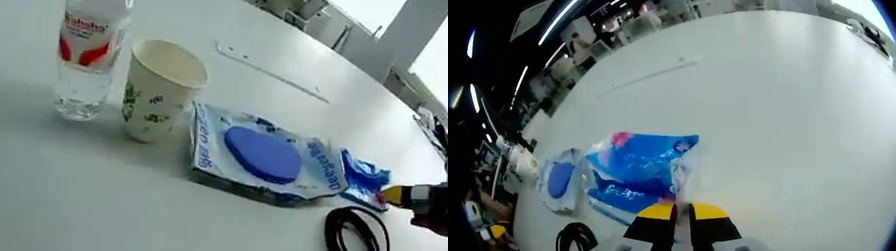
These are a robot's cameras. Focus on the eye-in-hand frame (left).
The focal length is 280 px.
| the paper cup at (162, 89) grasp width | 61 mm. |
| the long thin strip at (268, 72) camera distance | 532 mm. |
| the paper cup at (162, 89) measured length | 95 mm. |
| nearest to cam (the paper cup at (162, 89)|the blue disc at (262, 154)) | The paper cup. |
| depth of the smaller blue wet-wipe packet at (362, 177) | 383 mm. |
